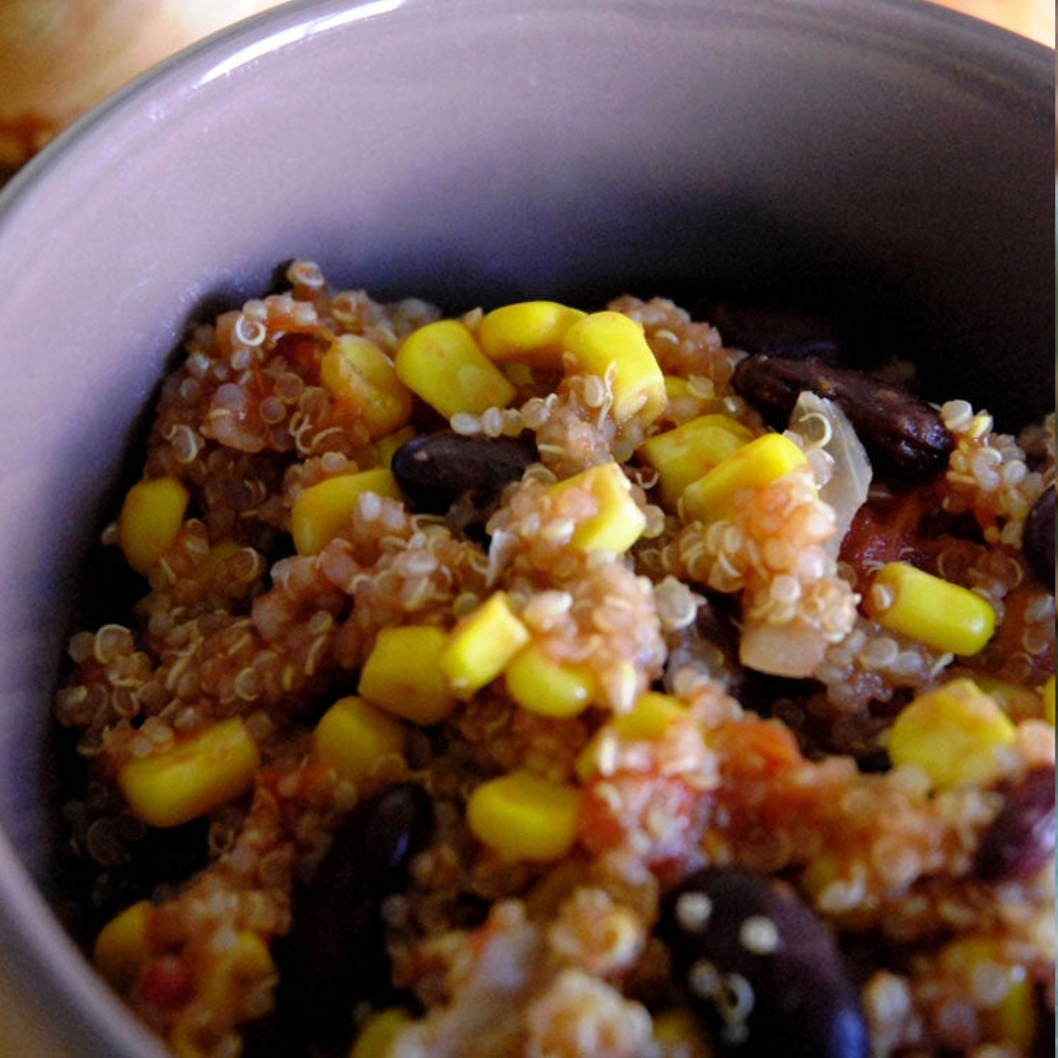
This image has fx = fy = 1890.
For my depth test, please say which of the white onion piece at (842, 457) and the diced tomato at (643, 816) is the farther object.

The white onion piece.

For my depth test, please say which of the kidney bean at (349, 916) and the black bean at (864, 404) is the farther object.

The black bean.

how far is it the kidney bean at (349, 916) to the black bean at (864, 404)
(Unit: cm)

About 4.7 centimetres.

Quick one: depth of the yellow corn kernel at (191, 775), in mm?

About 111 millimetres.

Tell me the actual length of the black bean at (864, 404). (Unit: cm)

About 1.5 centimetres.

